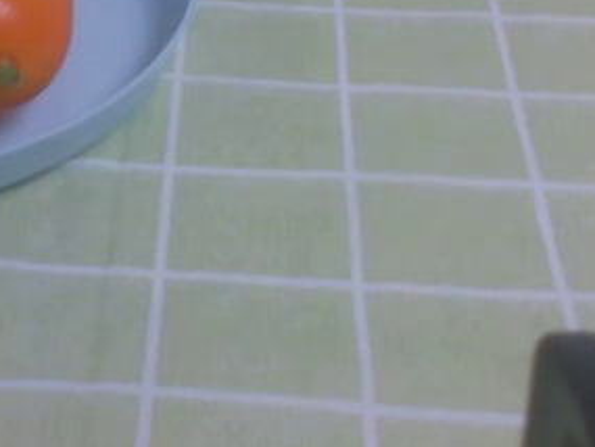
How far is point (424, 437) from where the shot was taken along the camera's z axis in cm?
29.8

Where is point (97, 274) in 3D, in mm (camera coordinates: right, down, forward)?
(-52, 13, 326)

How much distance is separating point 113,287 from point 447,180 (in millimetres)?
102

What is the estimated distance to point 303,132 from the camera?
37.5 centimetres

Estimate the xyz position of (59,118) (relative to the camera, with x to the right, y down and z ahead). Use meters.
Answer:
(-0.070, -0.031, 0.368)

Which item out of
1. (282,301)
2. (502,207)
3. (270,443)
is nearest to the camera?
(270,443)

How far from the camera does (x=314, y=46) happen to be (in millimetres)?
408

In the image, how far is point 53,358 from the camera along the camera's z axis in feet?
1.00

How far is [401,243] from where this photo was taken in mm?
345

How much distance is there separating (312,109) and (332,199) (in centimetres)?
4.0

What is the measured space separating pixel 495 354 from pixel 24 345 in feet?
0.38

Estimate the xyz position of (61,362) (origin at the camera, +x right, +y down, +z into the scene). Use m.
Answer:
(-0.057, 0.034, 0.303)

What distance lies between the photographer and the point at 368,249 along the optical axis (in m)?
0.34

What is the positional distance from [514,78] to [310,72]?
63 millimetres

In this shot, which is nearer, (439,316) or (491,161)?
(439,316)

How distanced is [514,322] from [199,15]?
0.15m

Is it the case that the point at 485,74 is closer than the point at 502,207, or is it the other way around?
the point at 502,207

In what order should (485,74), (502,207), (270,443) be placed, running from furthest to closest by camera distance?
(485,74) → (502,207) → (270,443)

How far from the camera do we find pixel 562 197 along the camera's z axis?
364 millimetres

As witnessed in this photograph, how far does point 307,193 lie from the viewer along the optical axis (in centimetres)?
35.6

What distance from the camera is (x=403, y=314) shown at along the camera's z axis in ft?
1.07

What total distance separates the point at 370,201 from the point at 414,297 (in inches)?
1.44
